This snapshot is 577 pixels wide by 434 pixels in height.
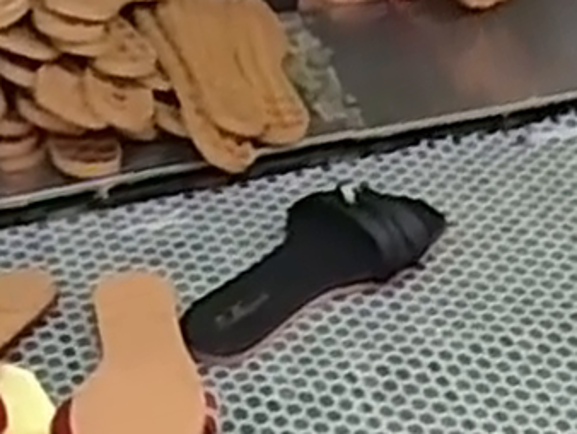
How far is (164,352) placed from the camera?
0.922m

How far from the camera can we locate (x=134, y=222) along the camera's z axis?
1101 millimetres

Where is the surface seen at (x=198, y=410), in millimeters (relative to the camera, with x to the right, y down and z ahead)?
(-61, 131, 862)

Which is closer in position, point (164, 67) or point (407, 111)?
point (164, 67)

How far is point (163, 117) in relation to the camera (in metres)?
1.107

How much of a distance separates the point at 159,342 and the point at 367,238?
20.3 centimetres

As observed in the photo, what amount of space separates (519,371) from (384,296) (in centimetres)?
12.8

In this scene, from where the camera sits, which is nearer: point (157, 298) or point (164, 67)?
point (157, 298)

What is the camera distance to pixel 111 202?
1125mm

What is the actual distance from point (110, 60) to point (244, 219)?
17.6cm

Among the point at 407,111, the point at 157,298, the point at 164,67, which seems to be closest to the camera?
the point at 157,298

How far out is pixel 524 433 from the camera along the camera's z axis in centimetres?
92.5

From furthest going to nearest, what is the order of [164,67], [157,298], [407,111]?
[407,111], [164,67], [157,298]

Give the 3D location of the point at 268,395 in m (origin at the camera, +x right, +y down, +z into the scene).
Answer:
(-0.014, 0.132, 0.941)

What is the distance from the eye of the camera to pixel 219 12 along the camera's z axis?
1271mm

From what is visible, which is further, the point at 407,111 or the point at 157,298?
the point at 407,111

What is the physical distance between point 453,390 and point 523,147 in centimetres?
32.4

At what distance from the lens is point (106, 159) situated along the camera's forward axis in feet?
3.723

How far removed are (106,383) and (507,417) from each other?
0.294 metres

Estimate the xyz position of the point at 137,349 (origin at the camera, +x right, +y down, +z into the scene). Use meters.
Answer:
(-0.110, 0.096, 0.925)

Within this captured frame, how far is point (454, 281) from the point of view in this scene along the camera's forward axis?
106.0cm

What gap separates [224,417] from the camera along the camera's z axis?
2.992 ft

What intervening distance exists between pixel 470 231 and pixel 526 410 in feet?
0.707
